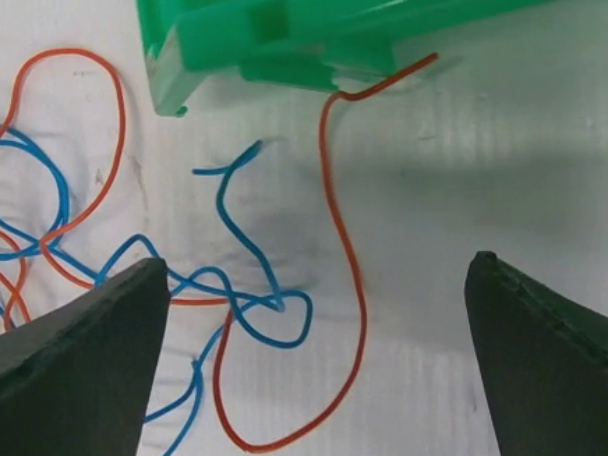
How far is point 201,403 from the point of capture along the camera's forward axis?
0.209 m

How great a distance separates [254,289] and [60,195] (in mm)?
81

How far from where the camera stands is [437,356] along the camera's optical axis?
0.579 ft

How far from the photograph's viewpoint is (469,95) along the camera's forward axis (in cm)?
16.2

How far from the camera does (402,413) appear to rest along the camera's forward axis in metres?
0.183

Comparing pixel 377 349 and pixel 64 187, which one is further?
pixel 64 187

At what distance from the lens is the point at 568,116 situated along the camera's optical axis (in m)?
0.154

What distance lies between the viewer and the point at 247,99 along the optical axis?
0.608ft

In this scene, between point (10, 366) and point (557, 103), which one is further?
point (557, 103)

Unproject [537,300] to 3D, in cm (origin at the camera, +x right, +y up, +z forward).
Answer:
(4.2, -1.3, 10.7)

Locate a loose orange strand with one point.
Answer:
[356, 274]

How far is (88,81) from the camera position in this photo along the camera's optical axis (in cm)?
20.6

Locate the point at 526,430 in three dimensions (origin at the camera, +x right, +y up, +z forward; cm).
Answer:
(3.9, -3.6, 10.7)

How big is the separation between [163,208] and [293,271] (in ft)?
0.163

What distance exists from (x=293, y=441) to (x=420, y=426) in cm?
4.3

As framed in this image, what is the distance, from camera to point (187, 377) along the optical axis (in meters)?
0.209

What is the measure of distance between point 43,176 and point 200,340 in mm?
83

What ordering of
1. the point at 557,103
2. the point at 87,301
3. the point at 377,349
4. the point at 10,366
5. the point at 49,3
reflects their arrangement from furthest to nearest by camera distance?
the point at 49,3, the point at 377,349, the point at 557,103, the point at 87,301, the point at 10,366
